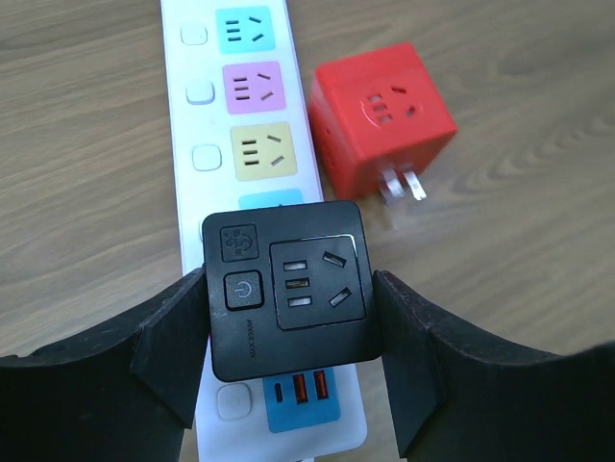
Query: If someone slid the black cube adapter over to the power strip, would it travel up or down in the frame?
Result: Up.
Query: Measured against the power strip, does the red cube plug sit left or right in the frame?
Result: Right.
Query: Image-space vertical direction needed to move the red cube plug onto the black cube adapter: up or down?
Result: Down.
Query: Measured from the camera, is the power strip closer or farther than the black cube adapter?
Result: Farther.
